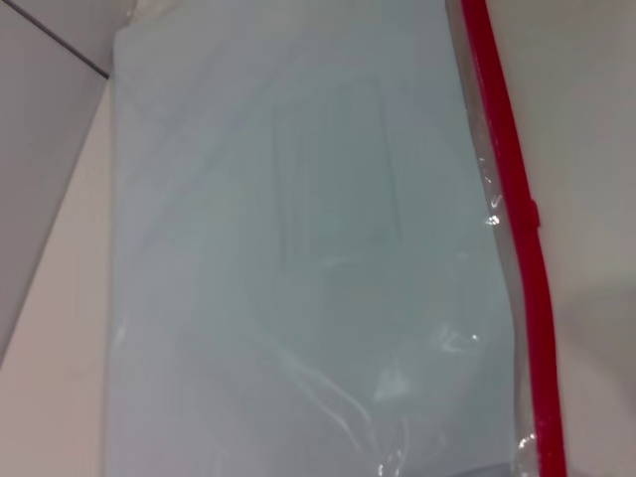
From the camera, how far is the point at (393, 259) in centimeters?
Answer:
It's roughly 27.0 centimetres from the lens.
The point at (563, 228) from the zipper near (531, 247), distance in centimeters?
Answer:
That's roughly 1.4 centimetres.
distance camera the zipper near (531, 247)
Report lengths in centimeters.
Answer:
24.4 centimetres.
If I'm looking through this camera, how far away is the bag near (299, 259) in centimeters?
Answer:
29.3 centimetres or so.
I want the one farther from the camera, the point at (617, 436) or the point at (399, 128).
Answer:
The point at (399, 128) is further away.
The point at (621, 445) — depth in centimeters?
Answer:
20.9 centimetres from the camera.
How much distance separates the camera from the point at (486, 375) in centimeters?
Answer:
Roughly 23.6 centimetres from the viewpoint.
